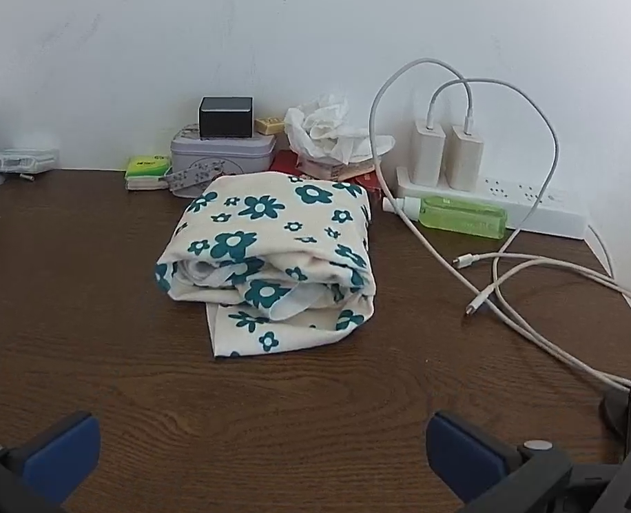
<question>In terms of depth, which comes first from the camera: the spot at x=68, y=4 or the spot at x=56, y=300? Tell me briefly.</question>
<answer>The closer one is the spot at x=56, y=300.</answer>
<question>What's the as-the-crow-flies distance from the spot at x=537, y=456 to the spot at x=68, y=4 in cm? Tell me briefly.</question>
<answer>That's roughly 63.9 centimetres.</answer>
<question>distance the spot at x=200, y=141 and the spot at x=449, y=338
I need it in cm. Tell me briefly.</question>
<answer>approx 31.3 centimetres</answer>
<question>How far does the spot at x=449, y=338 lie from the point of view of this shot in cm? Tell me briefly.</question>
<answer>The camera is 36.2 centimetres from the spot at x=449, y=338.</answer>
